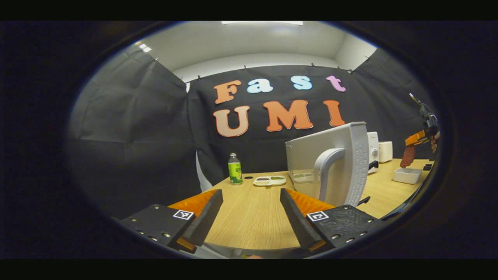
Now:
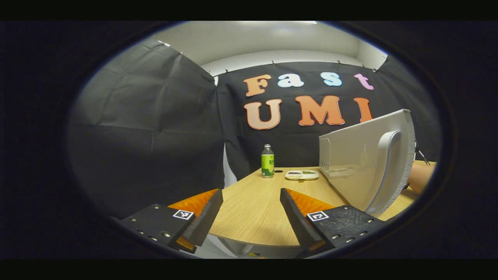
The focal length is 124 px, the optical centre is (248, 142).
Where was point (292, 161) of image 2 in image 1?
[262, 166]
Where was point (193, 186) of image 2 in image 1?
[168, 196]
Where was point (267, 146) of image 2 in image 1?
[232, 155]
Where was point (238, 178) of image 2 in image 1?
[212, 184]
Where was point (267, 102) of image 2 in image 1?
[236, 109]
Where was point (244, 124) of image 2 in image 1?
[214, 132]
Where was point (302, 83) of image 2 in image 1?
[271, 88]
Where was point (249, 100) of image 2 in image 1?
[218, 107]
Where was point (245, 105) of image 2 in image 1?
[214, 113]
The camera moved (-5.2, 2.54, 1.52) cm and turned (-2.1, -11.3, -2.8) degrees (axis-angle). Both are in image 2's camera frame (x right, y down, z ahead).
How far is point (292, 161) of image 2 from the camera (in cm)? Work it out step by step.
In image 1: (262, 166)
Lens distortion: small
With the camera's turn undone = (262, 166) rotated by (2.1, 11.3, 2.8) degrees = (286, 164)
Parallax in x = 286 − 292 = -6 px, too small to triangulate
Depth by eye ≈ 91.5 cm
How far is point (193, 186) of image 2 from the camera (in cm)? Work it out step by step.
In image 1: (168, 196)
Lens distortion: too large to triangulate
Depth by eye ≈ 73.4 cm
